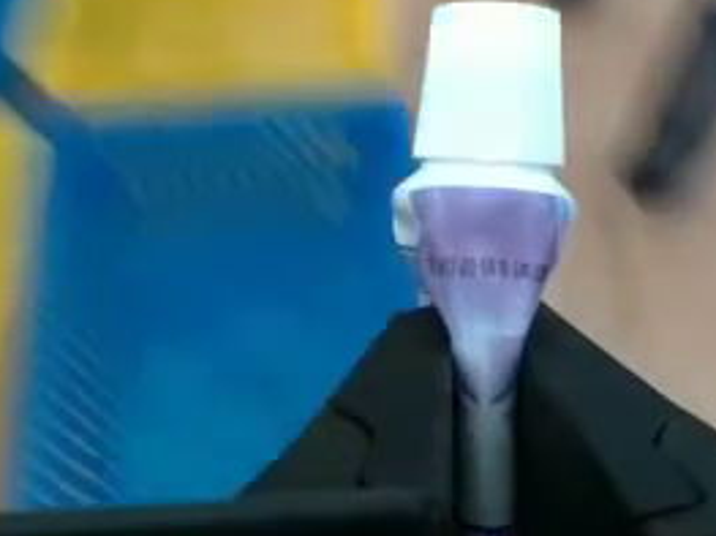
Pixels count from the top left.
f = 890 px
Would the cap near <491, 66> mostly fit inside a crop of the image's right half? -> yes
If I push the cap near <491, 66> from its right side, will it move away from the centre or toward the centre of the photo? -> toward the centre
